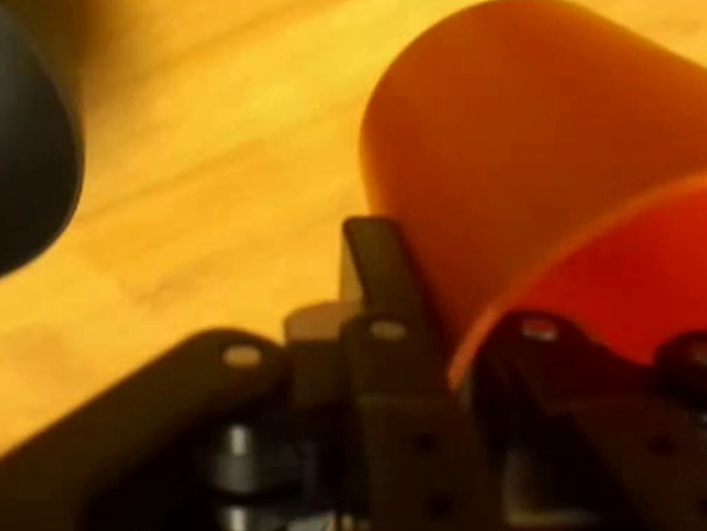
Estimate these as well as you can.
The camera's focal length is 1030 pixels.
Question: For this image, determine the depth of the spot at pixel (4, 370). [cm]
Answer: 54.6 centimeters

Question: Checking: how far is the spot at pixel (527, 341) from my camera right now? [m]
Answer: 0.132 meters

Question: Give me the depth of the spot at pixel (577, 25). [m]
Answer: 0.182 meters

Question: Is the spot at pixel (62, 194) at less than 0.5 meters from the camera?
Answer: yes

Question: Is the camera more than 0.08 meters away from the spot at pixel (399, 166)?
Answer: yes

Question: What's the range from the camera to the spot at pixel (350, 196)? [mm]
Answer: 446 millimeters

